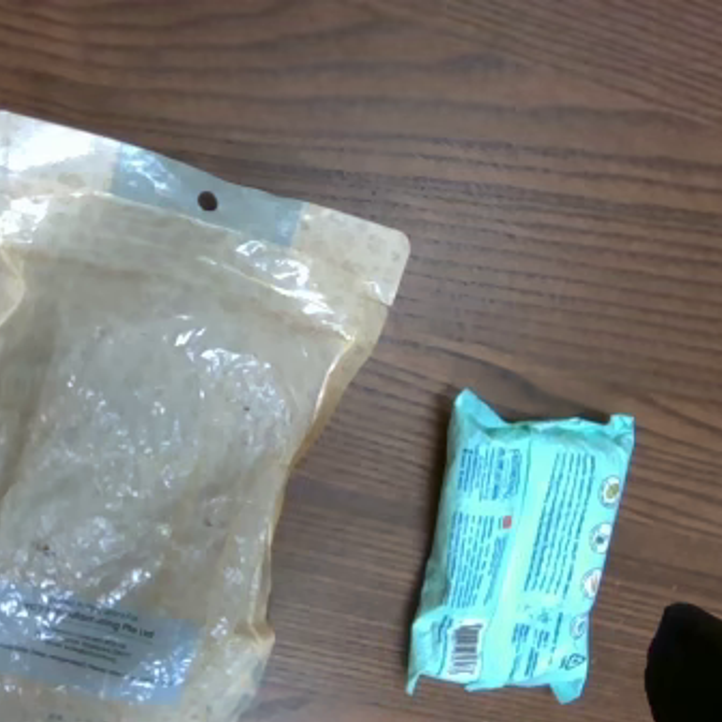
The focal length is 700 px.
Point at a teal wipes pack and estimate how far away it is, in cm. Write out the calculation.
Position in the image: (536, 471)
Edges: (495, 686), (543, 422)
Size in the image = sqrt((543 - 495)^2 + (686 - 422)^2) = 268 px
Physical size ≈ 11.5 cm
Depth = focal length * physical size / size in the image = 700 * 11.5 / 268 = 30.0 cm
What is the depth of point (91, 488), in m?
0.245
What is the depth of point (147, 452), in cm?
24.7
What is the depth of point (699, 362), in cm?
31.1
